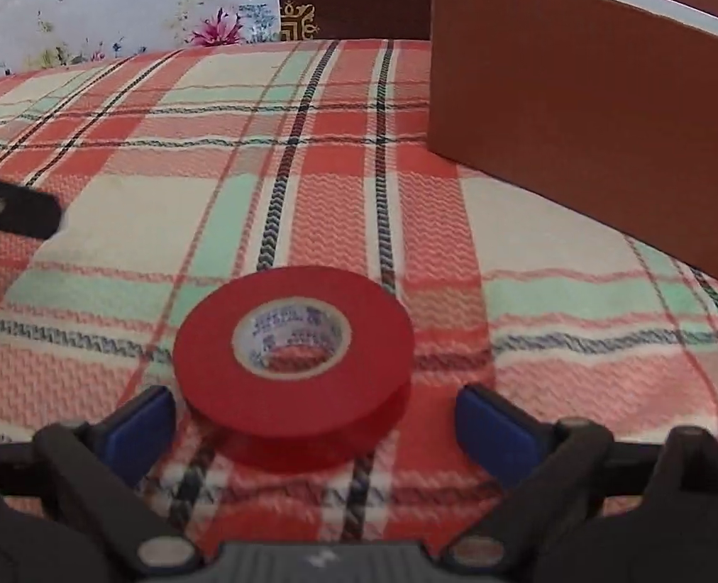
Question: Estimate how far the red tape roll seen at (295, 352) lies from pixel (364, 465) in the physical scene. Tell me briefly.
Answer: Best guess: 3.8cm.

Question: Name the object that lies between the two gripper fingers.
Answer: A roll of red tape

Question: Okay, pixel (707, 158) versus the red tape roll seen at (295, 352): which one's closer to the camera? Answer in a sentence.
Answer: It looks like the red tape roll seen at (295, 352) is nearer.

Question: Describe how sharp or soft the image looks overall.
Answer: The image looks somewhat soft, with fine details slightly smeared.

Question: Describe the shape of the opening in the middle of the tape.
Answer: The opening is round.

